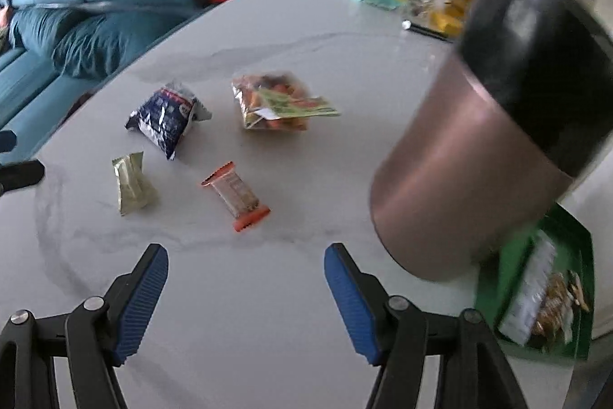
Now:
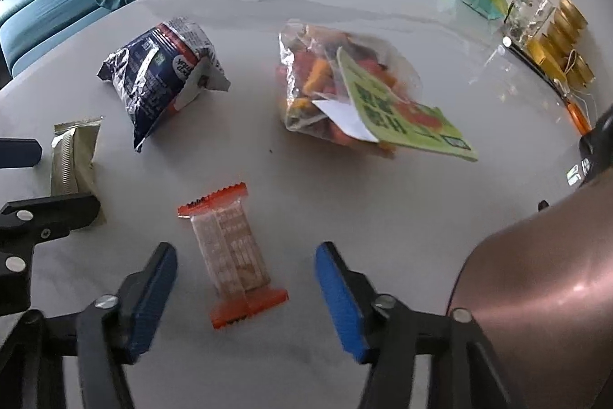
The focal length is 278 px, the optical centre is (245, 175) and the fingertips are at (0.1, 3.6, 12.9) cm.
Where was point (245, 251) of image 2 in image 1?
[241, 189]
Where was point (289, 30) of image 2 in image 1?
[235, 80]
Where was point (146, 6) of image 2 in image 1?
[133, 74]
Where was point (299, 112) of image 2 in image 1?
[250, 119]
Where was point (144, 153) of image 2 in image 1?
[173, 161]
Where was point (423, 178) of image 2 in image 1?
[332, 138]
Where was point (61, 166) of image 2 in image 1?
[125, 178]
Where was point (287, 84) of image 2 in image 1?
[241, 108]
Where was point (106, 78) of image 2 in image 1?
[130, 127]
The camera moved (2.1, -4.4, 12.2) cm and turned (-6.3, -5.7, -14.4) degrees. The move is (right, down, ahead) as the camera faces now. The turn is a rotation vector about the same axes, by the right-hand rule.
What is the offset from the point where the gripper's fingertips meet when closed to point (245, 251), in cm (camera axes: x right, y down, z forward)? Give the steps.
Same point in image 1: (241, 189)
Lens distortion: small
Without the rotation = (241, 189) rotated by (6.3, 5.7, 14.4) degrees = (269, 161)
Parallax in y = 161 - 251 = -90 px
Pixels from centre = 161 - 175 = -14 px
Depth = (focal length * move down - pixels from centre * move ahead) / parallax = (278 * (-4.4) - (-14) * 12.2) / (-90) = (-1223.2 - (-170.8)) / (-90) = -1052.4 / (-90) = 11.7 cm
Right of the camera = (x - centre x) * depth / focal length = (245 - 245) * 11.7 / 278 = 0.0 cm
Down from the camera = (y - centre y) * depth / focal length = (251 - 175) * 11.7 / 278 = 3.2 cm
Offset = (right, down, depth) - fingertips = (0.0, 3.2, 11.7) - (0.1, 3.6, 12.9) = (-0.1, -0.4, -1.2) cm
Between the fingers? yes
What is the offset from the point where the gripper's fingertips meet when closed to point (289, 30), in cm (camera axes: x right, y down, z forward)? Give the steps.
Same point in image 1: (235, 80)
Lens distortion: too large to triangulate
Depth ≈ 13.1 cm
Right of the camera ≈ 2.3 cm
Down from the camera ≈ -7.6 cm
Offset = (right, down, depth) - fingertips = (2.3, -7.6, 13.1) - (0.1, 3.6, 12.9) = (2.2, -11.2, 0.2) cm
Between the fingers? no
